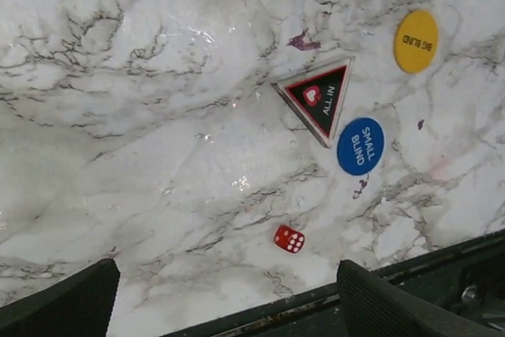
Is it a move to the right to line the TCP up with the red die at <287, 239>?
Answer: yes
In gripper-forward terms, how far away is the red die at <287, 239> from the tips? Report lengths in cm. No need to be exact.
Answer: approx. 10 centimeters
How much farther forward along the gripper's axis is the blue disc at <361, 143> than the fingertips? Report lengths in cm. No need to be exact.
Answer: approx. 17 centimeters
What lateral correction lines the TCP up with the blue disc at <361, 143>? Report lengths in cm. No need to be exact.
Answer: 11 centimeters right
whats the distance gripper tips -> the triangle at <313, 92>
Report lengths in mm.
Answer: approx. 185 millimeters
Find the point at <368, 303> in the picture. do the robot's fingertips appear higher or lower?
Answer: higher
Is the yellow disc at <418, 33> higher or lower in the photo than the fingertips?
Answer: higher
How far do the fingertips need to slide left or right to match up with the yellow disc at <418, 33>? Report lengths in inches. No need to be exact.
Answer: 6 inches right
